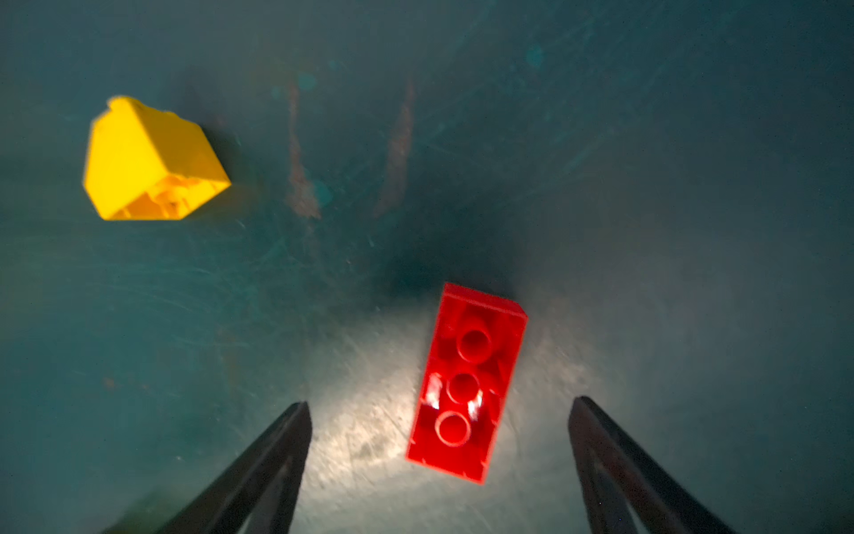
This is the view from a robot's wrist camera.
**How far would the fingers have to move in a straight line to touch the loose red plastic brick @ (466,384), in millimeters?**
27

